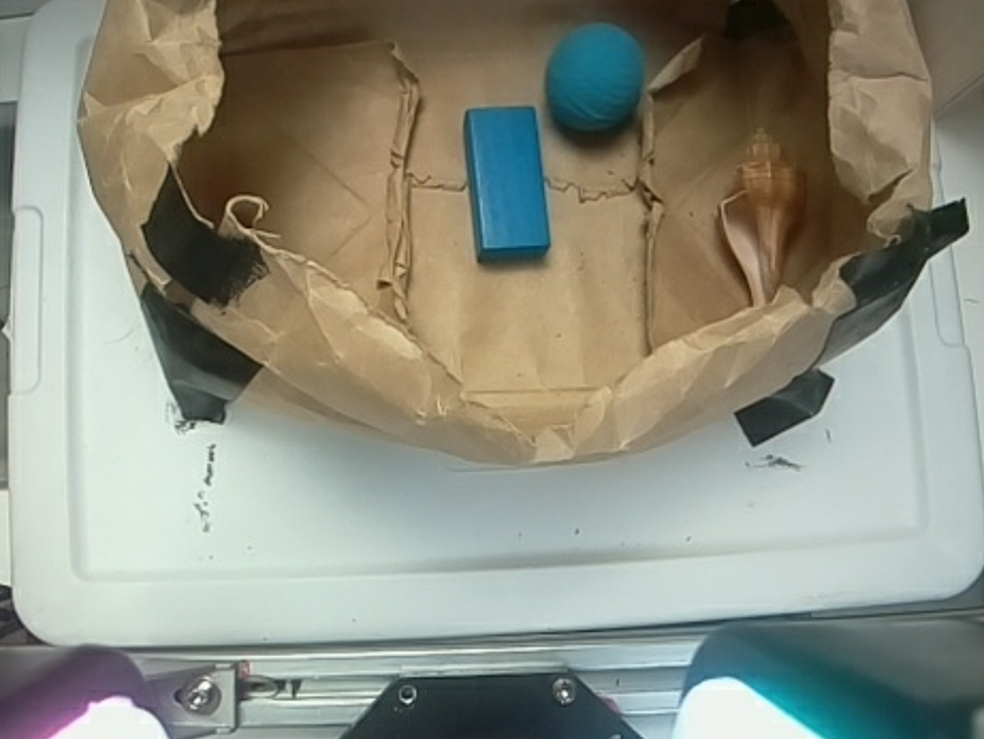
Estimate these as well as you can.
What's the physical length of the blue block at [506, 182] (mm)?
65
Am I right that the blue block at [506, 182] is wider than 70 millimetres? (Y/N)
N
